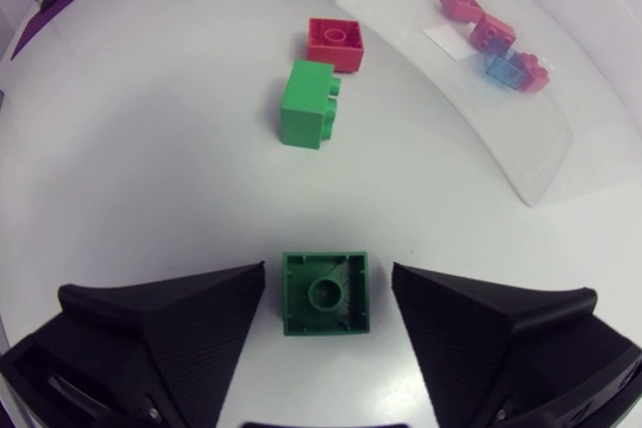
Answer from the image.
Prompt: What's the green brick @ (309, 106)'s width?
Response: Just about 2.3 centimeters.

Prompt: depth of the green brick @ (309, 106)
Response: The green brick @ (309, 106) sits about 10.9 centimeters away.

